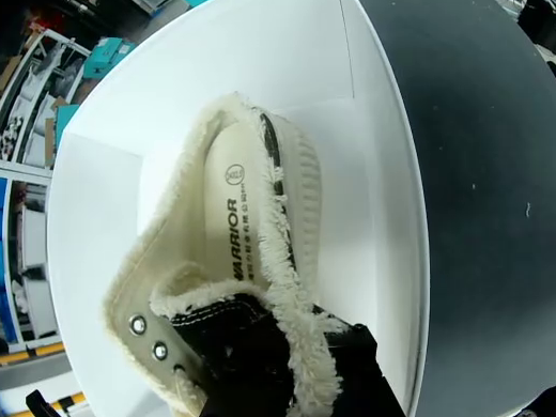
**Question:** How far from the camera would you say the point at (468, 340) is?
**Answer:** I'd estimate 12.3 cm.

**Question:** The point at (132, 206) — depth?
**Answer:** It's about 24.4 cm away.

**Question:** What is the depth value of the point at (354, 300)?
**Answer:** Close to 16.7 cm.

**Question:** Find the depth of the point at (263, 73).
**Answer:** 15.6 cm or so.

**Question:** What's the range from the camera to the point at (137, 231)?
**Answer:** It's about 25.0 cm away.

